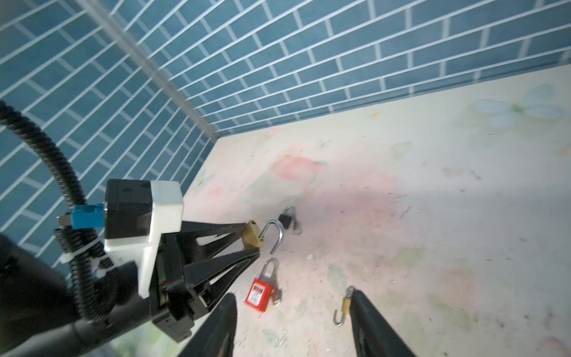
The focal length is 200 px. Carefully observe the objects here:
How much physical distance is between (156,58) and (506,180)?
0.972 m

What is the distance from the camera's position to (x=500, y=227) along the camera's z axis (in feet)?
0.931

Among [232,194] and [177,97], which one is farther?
[177,97]

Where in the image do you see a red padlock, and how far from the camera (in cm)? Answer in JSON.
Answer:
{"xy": [259, 292], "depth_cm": 37.9}

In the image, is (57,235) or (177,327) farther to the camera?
(177,327)

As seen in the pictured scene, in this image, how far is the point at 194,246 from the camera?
224 mm

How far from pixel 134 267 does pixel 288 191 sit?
0.362m

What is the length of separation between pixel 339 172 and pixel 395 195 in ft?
0.429

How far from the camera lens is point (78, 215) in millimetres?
128

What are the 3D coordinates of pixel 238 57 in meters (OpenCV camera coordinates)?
(-0.154, -0.357, 0.590)

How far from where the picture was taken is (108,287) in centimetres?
16.7

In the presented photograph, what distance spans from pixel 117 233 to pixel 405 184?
41.7 cm

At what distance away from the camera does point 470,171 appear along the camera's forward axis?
34.1 cm

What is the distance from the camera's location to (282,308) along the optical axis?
1.193 feet

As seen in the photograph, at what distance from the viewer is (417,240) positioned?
0.322 m

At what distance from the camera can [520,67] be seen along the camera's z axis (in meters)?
0.406

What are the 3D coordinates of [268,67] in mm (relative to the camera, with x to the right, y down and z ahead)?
(-66, -327, 588)

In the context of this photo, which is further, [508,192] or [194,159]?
[194,159]
